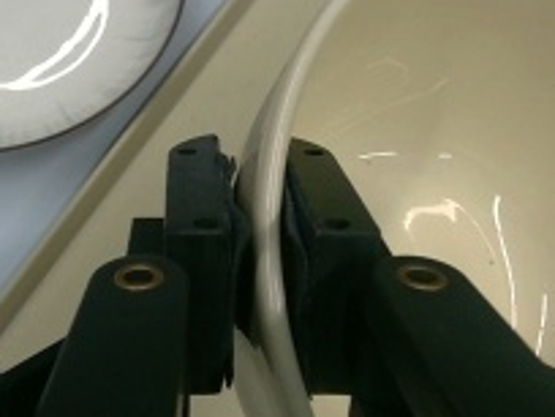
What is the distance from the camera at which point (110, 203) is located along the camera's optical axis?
0.259m

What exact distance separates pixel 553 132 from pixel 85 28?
0.219m

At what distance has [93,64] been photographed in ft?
0.888

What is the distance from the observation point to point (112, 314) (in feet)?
0.204

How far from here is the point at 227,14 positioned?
286mm

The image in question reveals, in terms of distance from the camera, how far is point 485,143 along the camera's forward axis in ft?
0.469

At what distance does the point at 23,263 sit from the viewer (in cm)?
23.3

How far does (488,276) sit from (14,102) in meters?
0.213

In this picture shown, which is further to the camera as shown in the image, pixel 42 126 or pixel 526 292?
pixel 42 126

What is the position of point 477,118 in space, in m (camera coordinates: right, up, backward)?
(0.044, 0.020, -0.140)

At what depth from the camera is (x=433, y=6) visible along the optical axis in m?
0.115

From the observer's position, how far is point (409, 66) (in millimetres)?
129

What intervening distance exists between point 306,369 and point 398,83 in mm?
79

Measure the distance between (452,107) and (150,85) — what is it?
17.6 cm

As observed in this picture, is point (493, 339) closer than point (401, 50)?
Yes

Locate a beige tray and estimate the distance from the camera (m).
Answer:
(88, 243), 0.252 m

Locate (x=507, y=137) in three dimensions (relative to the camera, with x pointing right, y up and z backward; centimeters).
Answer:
(5.1, 1.6, -14.1)

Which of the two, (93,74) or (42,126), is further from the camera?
(93,74)

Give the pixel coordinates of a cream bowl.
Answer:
[540,148]
